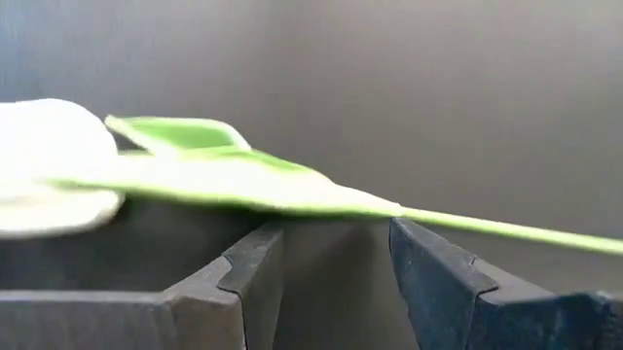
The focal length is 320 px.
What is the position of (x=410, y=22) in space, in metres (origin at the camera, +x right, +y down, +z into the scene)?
(0.047, -0.075, 0.151)

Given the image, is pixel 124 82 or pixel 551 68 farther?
pixel 551 68

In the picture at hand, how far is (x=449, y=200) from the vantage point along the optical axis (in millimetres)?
136

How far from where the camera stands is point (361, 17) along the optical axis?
146mm

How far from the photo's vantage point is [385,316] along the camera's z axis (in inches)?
4.74

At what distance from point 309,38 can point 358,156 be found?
0.056 meters

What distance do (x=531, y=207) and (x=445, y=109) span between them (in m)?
0.061

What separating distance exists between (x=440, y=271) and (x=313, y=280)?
56 mm

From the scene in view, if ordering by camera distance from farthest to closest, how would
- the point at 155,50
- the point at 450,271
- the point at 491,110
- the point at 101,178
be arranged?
the point at 491,110, the point at 155,50, the point at 101,178, the point at 450,271

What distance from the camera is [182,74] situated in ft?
0.401

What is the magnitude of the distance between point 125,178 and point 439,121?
12.8 cm

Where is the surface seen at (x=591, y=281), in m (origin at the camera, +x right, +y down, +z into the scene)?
(0.128, 0.048, 0.144)

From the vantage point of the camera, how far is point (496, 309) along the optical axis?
54 mm

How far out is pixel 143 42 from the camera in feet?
0.398

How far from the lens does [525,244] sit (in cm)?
14.1

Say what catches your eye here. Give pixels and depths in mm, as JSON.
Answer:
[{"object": "stem", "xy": [506, 229], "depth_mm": 140}]

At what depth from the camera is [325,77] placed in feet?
0.444

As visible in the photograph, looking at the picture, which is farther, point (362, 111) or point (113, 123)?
point (362, 111)
